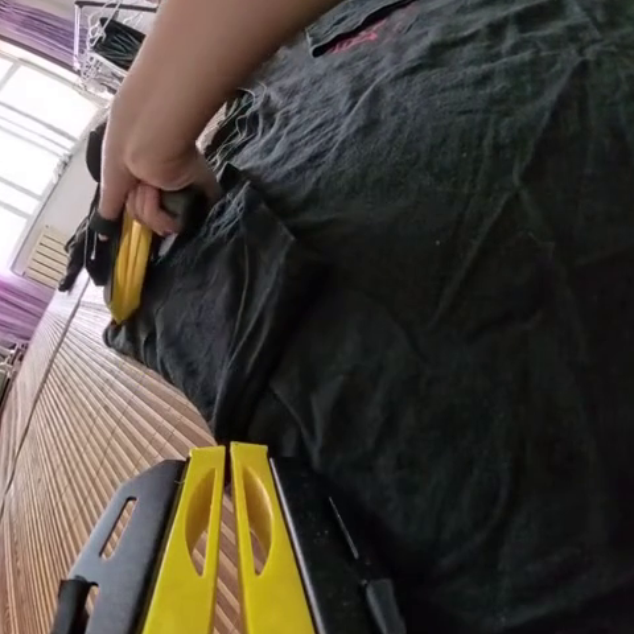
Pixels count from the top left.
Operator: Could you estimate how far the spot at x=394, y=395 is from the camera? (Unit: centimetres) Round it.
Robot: ~18 cm
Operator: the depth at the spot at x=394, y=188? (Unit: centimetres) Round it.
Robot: ~26 cm
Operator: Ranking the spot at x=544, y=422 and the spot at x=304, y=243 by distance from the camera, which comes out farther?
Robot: The spot at x=304, y=243
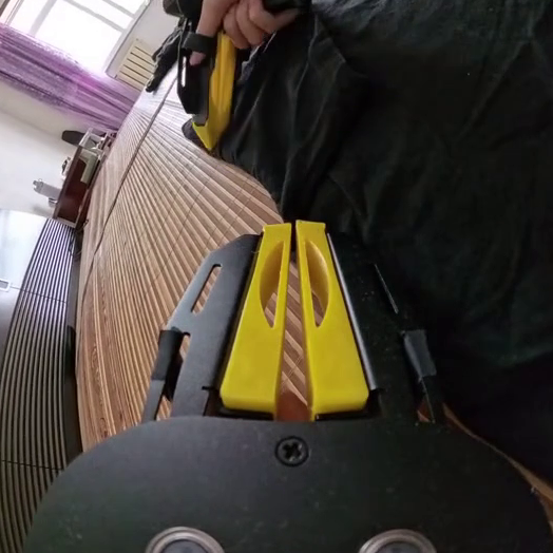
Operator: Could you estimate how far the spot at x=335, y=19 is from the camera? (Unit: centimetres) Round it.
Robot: ~27 cm
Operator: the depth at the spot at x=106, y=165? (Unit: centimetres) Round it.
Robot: ~185 cm
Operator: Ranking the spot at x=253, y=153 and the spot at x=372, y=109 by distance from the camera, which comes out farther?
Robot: The spot at x=253, y=153
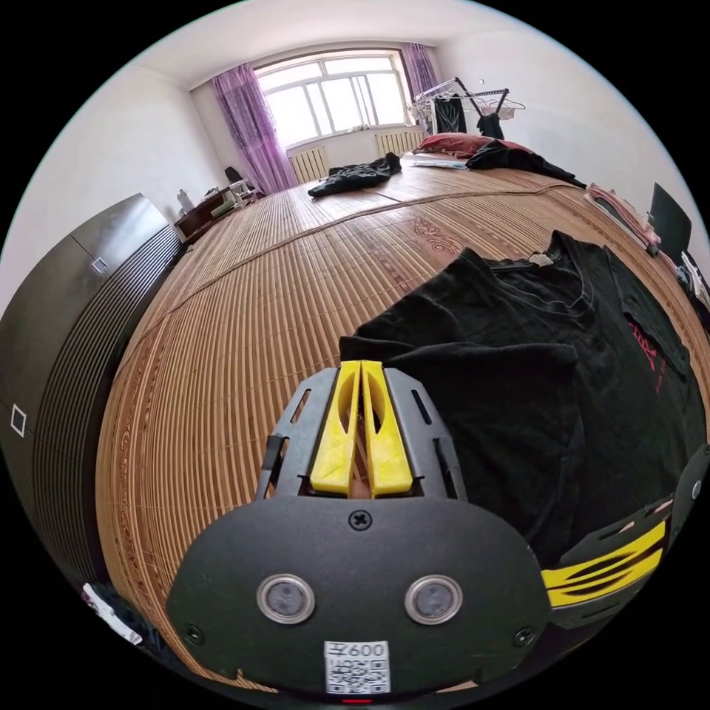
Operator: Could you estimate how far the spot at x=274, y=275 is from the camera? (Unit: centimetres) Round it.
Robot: ~42 cm
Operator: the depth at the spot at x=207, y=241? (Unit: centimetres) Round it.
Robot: ~104 cm
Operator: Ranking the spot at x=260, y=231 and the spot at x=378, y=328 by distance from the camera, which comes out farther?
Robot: The spot at x=260, y=231
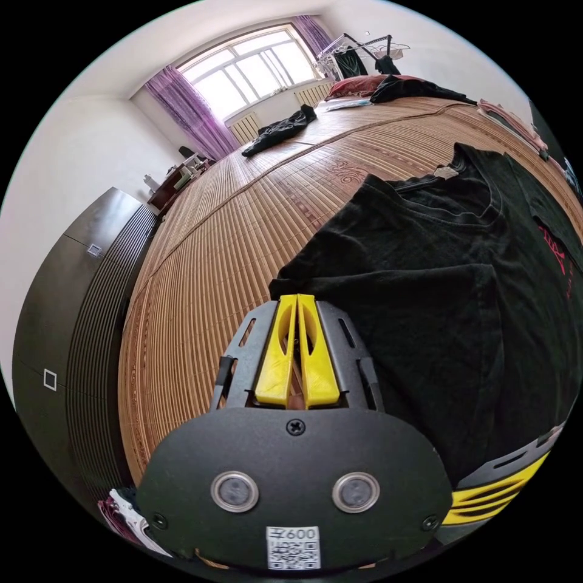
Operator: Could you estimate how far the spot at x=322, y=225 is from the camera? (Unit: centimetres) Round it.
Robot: ~27 cm
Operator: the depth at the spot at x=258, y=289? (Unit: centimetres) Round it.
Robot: ~28 cm
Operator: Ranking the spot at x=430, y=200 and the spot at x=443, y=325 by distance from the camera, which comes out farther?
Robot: The spot at x=430, y=200
